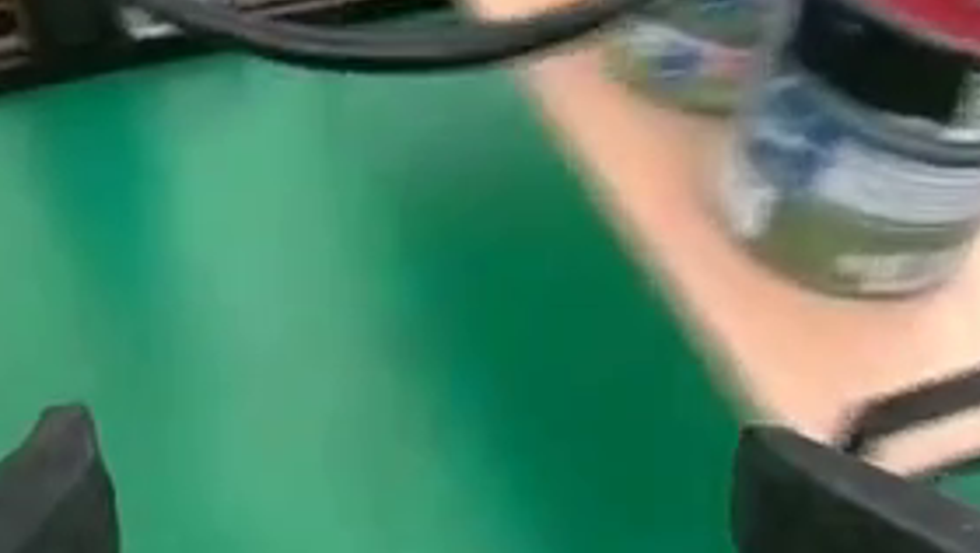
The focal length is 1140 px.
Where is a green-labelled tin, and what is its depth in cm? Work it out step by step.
Location: (852, 211)
Opposite edges: (734, 148), (968, 240)
Span in pixels = √((968 - 734)² + (240 - 148)²) = 251 px
Real span ≈ 7.0 cm
Distance = focal length × real span / span in pixels = 1140 × 7.0 / 251 = 31.8 cm
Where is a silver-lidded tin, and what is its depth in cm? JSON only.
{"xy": [694, 40], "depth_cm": 38.1}
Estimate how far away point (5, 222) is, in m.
0.569
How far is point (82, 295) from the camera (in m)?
0.539
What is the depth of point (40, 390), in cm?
50.1
